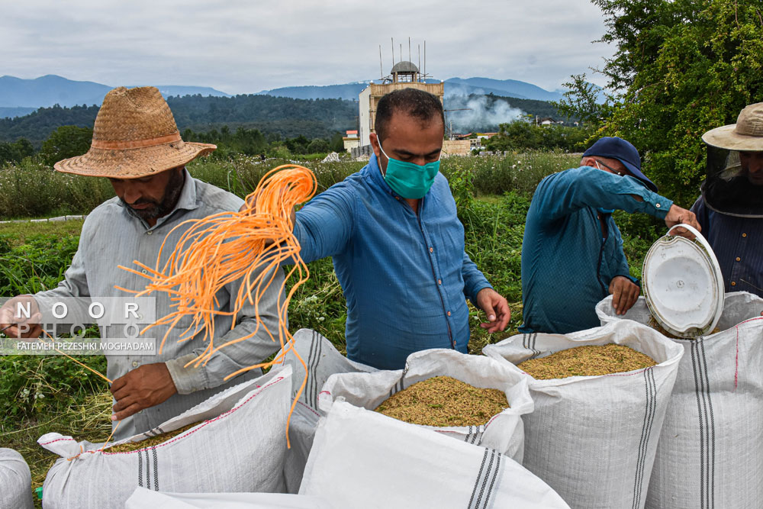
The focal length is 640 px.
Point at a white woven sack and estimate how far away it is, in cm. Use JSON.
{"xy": [452, 367], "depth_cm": 132.0}
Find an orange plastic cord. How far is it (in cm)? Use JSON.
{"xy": [234, 261], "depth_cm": 110.4}
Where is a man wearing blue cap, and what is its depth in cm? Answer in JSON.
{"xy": [585, 237], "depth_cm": 181.4}
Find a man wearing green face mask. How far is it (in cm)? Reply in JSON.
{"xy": [399, 242], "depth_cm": 155.4}
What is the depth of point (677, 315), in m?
1.458
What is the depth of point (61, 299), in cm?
138.6
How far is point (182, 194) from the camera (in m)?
1.335
